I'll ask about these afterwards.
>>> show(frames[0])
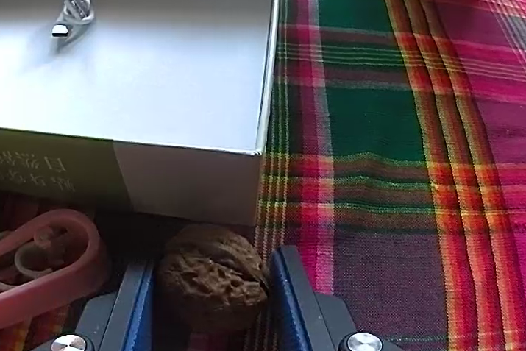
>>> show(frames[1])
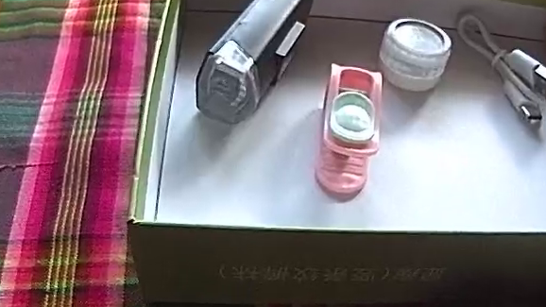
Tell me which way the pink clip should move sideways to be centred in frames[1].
left

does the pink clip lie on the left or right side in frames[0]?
left

